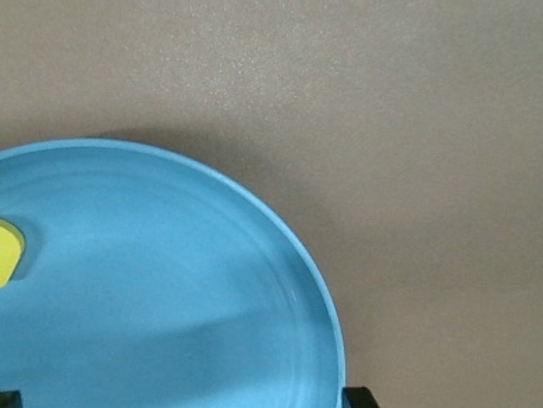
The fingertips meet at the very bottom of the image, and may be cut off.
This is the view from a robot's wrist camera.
How far is the blue plate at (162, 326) in front of your fingers, counting only the gripper's forward direction?
a) 6.3cm b) 21.2cm c) 11.5cm
a
am i left of the blue plate
a) No b) Yes
a
